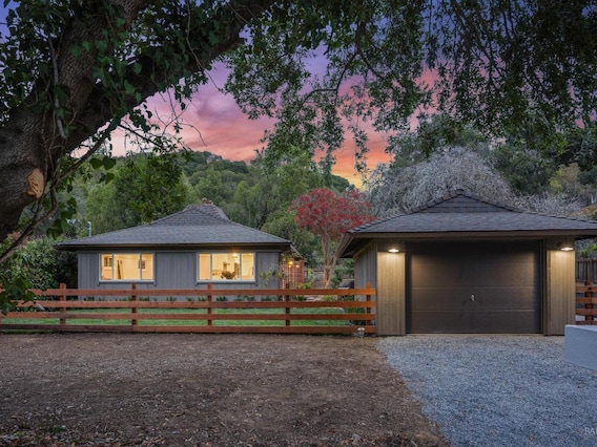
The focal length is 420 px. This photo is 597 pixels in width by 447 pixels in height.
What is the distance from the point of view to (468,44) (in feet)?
20.9

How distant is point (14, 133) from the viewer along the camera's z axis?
2.46 metres

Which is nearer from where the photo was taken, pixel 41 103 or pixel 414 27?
pixel 41 103

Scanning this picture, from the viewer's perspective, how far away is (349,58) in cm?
755

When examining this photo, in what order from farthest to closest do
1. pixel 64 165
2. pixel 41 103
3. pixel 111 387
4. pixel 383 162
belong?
pixel 383 162 → pixel 111 387 → pixel 64 165 → pixel 41 103

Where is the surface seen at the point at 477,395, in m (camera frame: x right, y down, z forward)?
(2.18, 2.10, 5.24)

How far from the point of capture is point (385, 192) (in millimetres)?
22425

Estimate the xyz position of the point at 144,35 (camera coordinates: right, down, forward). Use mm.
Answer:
(-1840, -2253, 5002)

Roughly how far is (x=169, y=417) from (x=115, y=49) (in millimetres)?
3503

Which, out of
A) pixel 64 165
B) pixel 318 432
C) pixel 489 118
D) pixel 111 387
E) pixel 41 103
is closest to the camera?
pixel 41 103

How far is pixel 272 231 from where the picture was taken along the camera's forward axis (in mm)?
27678

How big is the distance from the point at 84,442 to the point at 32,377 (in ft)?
10.0

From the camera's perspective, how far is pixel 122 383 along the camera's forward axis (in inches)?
221

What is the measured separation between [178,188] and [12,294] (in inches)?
88.1

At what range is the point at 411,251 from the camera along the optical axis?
384 inches

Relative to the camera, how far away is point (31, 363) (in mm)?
6829

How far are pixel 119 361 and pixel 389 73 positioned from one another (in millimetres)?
6732

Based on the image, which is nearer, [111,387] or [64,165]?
[64,165]

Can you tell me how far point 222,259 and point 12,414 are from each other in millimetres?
13289

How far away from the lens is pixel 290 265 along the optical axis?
22514 millimetres

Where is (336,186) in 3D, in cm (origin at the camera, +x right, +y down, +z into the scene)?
(345, -337, 3838)

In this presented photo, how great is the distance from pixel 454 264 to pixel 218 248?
9.05m

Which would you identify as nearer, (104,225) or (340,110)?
(340,110)
